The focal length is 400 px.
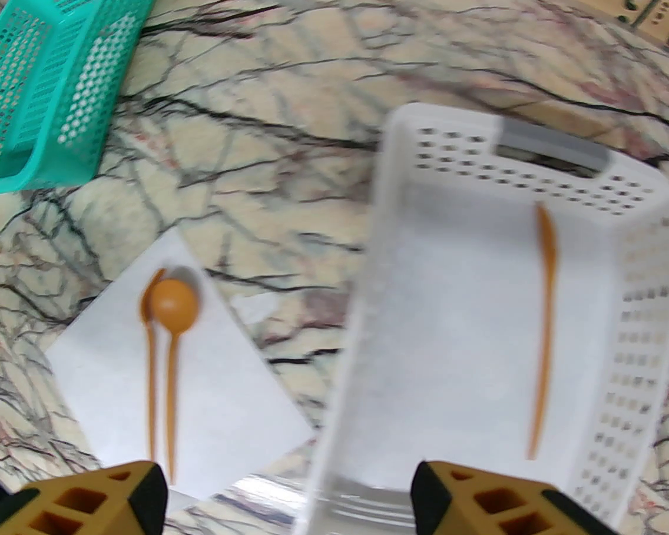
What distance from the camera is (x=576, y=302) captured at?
254 mm

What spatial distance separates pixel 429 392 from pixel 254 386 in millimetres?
126

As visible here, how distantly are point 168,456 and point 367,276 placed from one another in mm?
228

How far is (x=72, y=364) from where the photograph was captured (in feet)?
0.991

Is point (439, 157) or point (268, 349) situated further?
point (268, 349)

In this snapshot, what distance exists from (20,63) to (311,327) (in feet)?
1.713

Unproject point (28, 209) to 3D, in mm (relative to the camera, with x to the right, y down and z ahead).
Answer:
(-342, -65, 340)

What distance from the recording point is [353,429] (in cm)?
26.5

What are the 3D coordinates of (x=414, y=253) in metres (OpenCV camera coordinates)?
(0.057, -0.009, 0.277)

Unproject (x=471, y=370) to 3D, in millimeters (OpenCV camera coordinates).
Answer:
(97, 72, 259)

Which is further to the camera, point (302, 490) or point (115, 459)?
point (115, 459)

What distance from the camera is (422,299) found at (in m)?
0.272

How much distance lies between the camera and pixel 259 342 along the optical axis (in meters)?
0.283

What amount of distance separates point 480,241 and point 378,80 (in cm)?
15.4

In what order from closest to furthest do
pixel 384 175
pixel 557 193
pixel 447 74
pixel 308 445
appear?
pixel 384 175 → pixel 557 193 → pixel 308 445 → pixel 447 74

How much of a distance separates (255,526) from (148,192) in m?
0.300

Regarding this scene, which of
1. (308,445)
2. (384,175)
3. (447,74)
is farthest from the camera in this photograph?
(447,74)

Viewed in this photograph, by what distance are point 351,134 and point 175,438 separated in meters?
0.281

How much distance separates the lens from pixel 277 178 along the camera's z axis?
0.984 feet

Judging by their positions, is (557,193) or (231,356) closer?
(557,193)

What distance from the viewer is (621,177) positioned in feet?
0.637

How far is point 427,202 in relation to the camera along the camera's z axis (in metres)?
0.281

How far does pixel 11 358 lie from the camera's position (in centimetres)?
31.8
